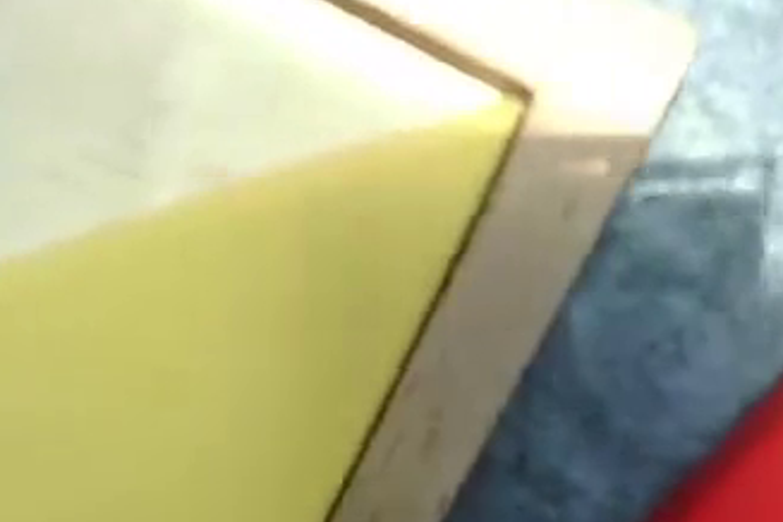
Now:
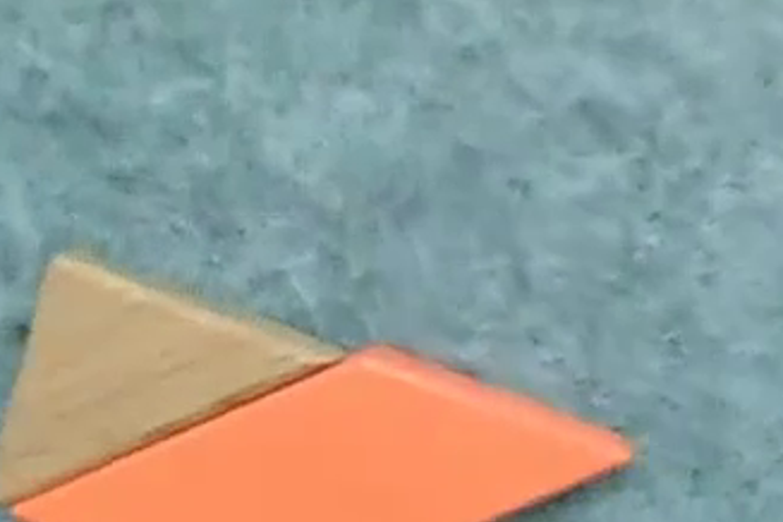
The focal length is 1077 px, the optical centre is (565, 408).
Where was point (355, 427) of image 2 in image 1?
out of view
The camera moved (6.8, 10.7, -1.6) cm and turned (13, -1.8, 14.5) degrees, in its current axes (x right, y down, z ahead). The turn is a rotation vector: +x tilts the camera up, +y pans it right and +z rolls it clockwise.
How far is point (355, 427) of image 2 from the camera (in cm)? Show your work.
Same point in image 1: out of view, so can't triangulate
Depth by eye ~ 12.7 cm
